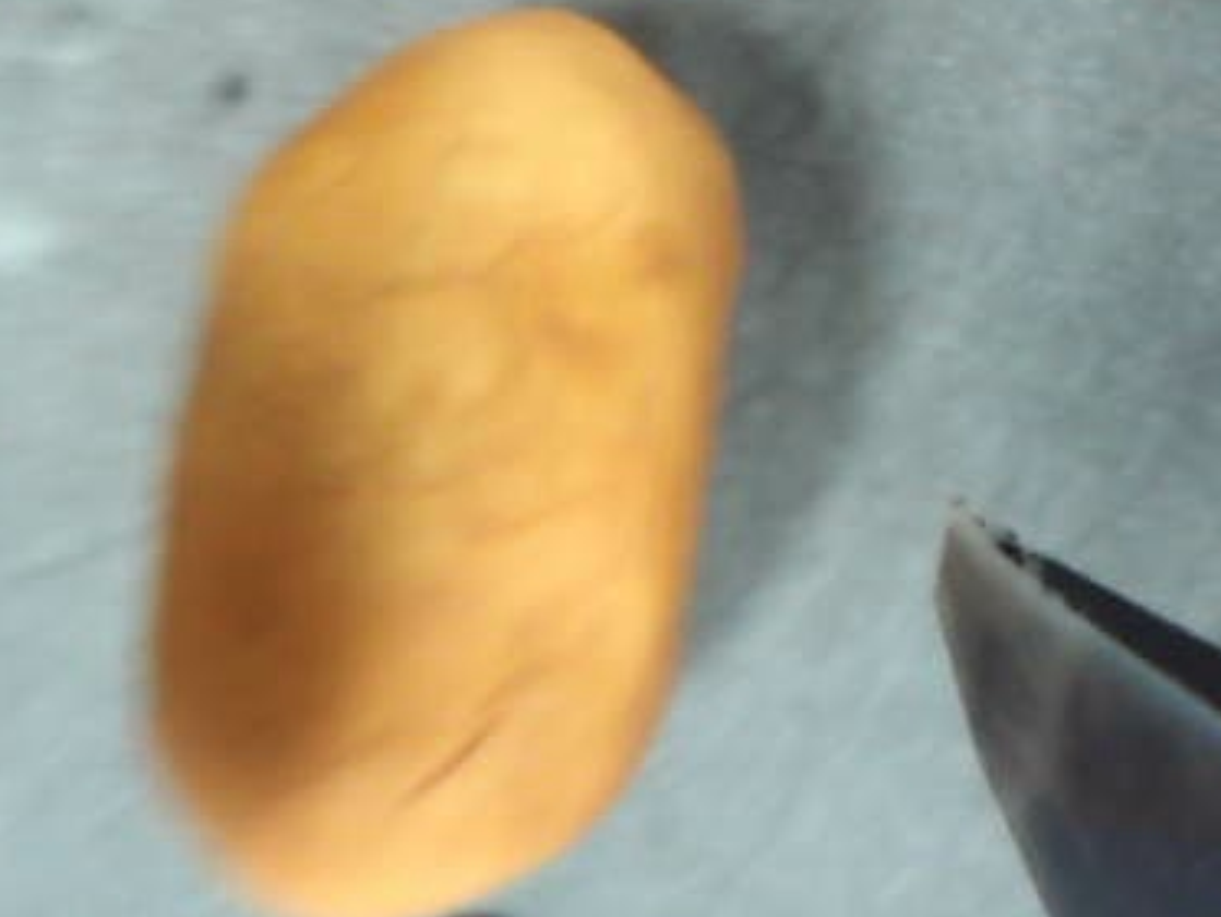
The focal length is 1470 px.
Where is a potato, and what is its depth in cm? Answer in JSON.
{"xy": [446, 443], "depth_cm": 13.2}
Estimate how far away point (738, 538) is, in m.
0.178
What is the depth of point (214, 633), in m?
0.136
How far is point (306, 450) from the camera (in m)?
0.136
